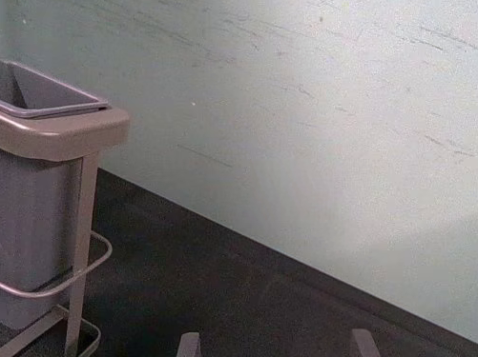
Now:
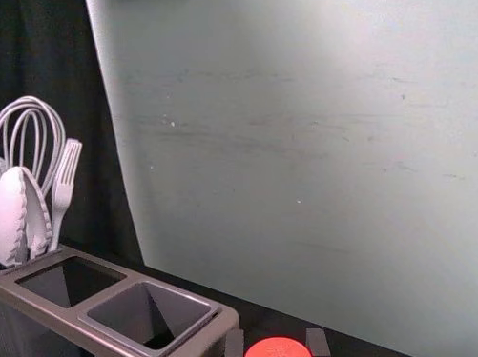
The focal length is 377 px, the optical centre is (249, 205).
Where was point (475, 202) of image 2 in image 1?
[354, 139]
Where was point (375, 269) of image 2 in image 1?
[251, 187]
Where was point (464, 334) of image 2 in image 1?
[312, 257]
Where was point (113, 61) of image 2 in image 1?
out of view
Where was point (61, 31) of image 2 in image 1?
out of view
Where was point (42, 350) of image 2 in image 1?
out of view
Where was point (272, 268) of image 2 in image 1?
[149, 169]
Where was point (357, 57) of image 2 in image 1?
out of view
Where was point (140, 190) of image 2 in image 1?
[4, 48]
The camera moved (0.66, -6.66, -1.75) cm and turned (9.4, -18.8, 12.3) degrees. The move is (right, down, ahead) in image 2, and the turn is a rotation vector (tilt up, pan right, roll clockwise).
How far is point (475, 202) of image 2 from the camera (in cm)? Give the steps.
Match in image 1: (354, 139)
Lens distortion: small
Corrected for the turn = (354, 139) rotated by (-9.4, 18.8, -12.3) degrees = (488, 158)
Parallax in y = 158 - 202 = -44 px
Pixels from centre = 158 - 205 = -47 px
Depth = (focal length * move down - pixels from centre * move ahead) / parallax = (377 * (-6.66) - (-47) * (-1.75)) / (-44) = (-2510.82 - 82.25) / (-44) = -2593.07 / (-44) = 58.9 cm
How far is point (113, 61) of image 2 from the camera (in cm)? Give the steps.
Match in image 1: out of view, so can't triangulate
Estimated depth ~ 89.8 cm
